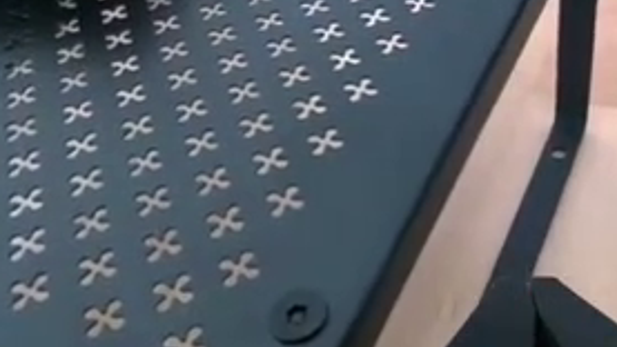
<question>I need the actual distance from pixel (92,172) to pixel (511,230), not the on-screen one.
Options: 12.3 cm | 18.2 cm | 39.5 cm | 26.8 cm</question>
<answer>18.2 cm</answer>
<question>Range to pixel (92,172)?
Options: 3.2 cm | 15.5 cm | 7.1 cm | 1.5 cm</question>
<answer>15.5 cm</answer>
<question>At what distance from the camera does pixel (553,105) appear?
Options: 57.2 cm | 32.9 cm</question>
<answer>32.9 cm</answer>
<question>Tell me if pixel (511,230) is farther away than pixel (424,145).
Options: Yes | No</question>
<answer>Yes</answer>
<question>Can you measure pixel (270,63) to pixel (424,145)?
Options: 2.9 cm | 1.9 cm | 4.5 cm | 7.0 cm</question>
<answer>4.5 cm</answer>
